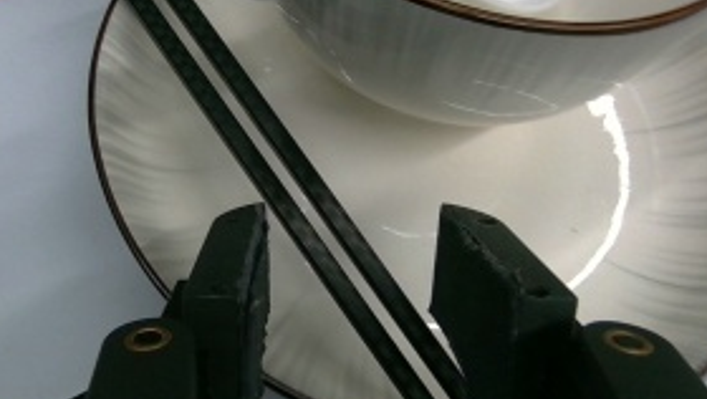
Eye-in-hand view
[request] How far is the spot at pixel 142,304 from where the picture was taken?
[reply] 14.3 cm
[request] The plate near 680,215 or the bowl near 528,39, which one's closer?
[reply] the bowl
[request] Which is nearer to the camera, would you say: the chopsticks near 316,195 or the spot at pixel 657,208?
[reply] the chopsticks near 316,195
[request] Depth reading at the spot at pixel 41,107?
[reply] 16.3 cm
